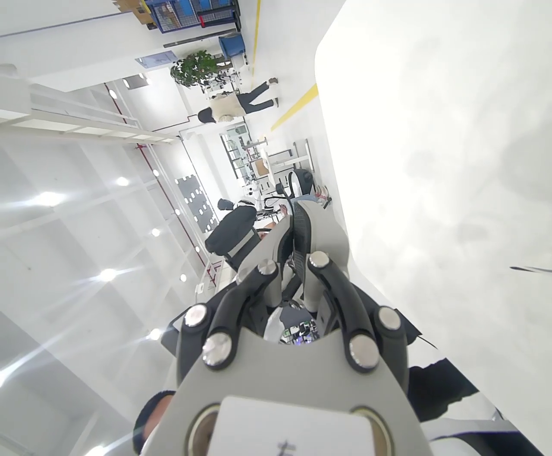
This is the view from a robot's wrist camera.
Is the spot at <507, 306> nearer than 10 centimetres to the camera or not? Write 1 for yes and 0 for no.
0
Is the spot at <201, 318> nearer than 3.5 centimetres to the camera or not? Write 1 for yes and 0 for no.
0
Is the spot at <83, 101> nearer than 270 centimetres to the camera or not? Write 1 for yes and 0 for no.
0
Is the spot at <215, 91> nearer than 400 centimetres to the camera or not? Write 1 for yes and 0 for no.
0
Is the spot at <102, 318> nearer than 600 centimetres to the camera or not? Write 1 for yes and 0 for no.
1
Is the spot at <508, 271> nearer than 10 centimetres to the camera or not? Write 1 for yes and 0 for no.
0
